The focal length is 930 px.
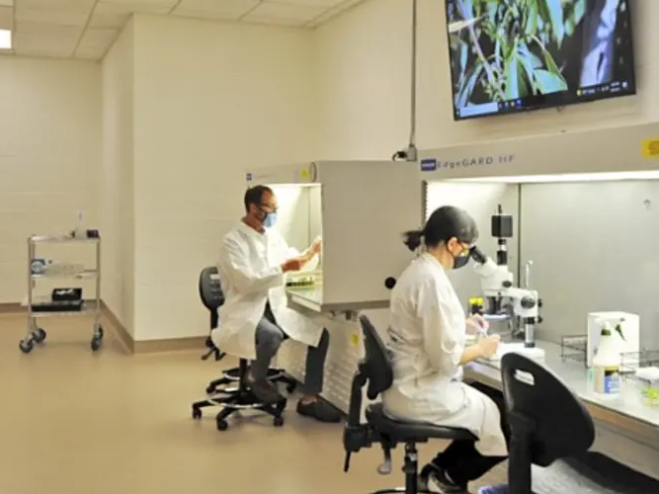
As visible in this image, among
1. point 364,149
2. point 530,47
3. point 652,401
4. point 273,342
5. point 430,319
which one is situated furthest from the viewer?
point 364,149

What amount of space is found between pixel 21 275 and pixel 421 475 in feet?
20.3

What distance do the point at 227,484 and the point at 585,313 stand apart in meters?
1.56

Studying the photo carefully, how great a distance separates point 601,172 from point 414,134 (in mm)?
2653

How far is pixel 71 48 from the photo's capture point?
7.90 meters

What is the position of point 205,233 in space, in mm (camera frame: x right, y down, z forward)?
(-875, -95, 6654)

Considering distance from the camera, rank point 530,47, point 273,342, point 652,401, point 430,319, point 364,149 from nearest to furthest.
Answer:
point 652,401 < point 430,319 < point 530,47 < point 273,342 < point 364,149

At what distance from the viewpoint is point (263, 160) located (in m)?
6.64

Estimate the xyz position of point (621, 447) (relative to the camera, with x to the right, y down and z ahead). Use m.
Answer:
(0.86, 0.58, 2.68)

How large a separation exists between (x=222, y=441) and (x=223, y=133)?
2.81m

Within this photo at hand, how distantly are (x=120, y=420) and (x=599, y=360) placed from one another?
9.40 ft

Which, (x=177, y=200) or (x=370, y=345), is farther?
(x=177, y=200)

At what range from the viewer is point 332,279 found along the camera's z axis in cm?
424

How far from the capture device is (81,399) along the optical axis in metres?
5.23

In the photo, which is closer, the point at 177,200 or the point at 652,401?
the point at 652,401

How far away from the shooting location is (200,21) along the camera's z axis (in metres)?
6.42

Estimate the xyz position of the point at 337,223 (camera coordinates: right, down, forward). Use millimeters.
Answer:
(40, -107, 4259)

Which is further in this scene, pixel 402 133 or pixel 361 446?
pixel 402 133

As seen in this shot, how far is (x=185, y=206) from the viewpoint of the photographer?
656 cm

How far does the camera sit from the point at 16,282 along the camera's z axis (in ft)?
28.5

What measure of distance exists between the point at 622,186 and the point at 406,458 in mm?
1142

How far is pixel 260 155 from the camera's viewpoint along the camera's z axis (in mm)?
6647

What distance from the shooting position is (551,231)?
343cm
